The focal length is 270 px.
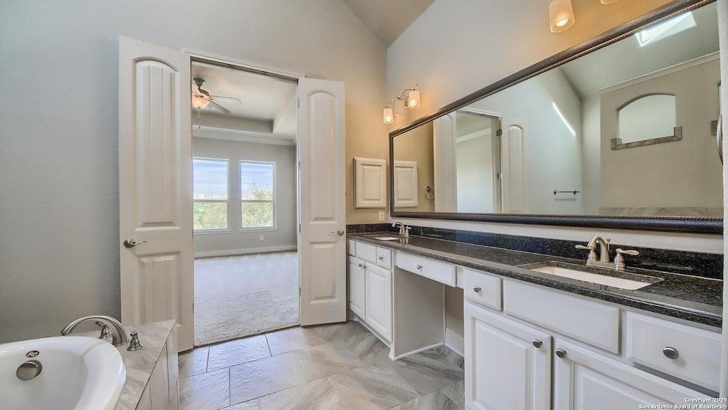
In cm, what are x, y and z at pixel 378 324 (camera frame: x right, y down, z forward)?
(12, 97, 218)

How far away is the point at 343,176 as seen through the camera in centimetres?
264

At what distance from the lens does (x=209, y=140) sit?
19.5 feet

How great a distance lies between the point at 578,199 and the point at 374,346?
1.76 m

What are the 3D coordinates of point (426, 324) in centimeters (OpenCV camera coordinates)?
(49, 95, 212)

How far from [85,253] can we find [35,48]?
1464 mm

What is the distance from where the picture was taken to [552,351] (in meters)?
1.02

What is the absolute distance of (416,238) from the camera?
239 cm

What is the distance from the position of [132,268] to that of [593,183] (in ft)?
9.60

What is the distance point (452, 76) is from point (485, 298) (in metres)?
1.79

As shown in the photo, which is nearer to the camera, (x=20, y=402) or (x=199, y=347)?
(x=20, y=402)

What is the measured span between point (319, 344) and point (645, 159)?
2346 mm

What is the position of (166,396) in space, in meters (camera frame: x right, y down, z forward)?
(-0.91, 0.88, 1.22)

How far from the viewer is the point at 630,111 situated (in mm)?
1208

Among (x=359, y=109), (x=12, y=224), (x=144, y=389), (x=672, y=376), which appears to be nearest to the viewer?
(x=672, y=376)

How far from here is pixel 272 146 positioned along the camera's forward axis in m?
6.59

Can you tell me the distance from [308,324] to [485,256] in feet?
5.94

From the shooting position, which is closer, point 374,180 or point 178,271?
point 178,271

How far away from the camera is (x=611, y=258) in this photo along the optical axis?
1.25 metres

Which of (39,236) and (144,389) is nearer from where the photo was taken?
(144,389)

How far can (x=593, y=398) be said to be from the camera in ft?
2.96

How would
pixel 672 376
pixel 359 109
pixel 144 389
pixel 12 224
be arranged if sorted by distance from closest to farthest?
pixel 672 376 < pixel 144 389 < pixel 12 224 < pixel 359 109

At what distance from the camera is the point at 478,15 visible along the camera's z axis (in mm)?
1955
